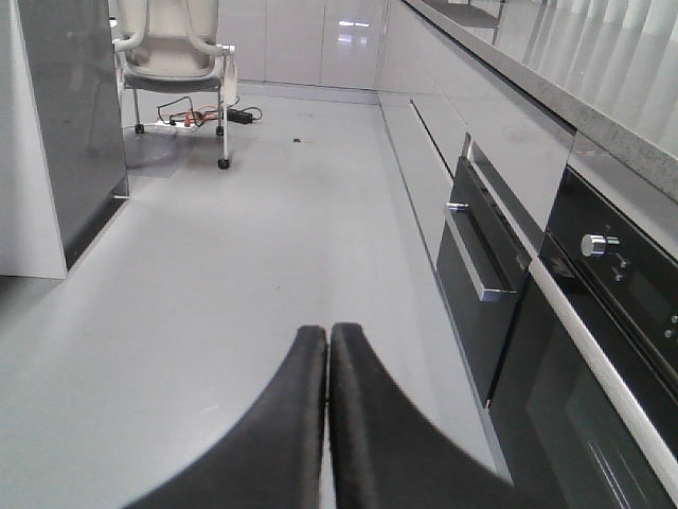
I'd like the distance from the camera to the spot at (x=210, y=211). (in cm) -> Its depth is about 217.9 cm.
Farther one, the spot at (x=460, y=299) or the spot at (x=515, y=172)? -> The spot at (x=460, y=299) is further.
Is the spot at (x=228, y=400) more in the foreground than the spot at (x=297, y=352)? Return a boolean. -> False
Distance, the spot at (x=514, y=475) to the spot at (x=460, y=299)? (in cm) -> I get 50.3 cm.
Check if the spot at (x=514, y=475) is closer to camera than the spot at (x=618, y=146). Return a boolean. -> False
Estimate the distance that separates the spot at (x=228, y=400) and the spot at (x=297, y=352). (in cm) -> 127.9 cm
